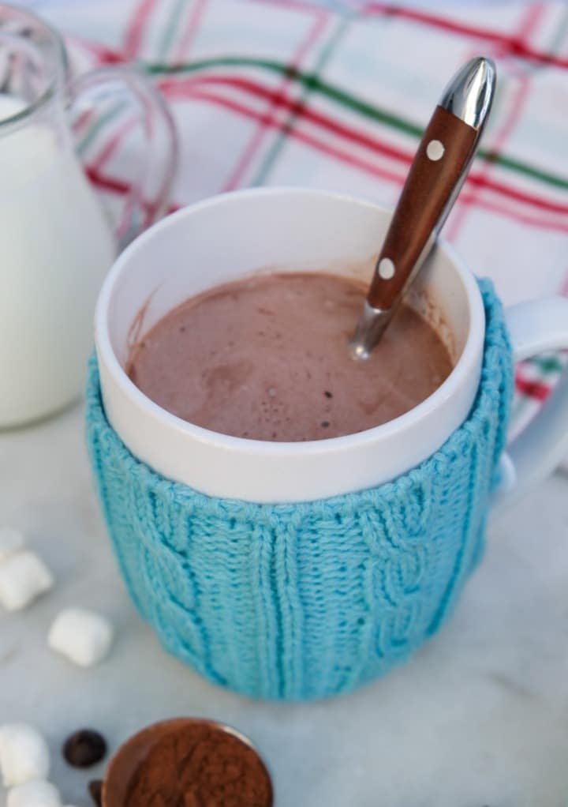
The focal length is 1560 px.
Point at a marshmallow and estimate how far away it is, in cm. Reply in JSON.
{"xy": [80, 636], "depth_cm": 39.3}
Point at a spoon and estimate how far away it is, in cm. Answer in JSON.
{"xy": [426, 197], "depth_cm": 34.2}
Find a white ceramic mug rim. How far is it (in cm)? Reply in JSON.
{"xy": [266, 444], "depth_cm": 31.8}
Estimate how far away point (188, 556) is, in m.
0.341
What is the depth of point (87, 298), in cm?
43.6
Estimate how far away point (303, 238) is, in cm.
38.1
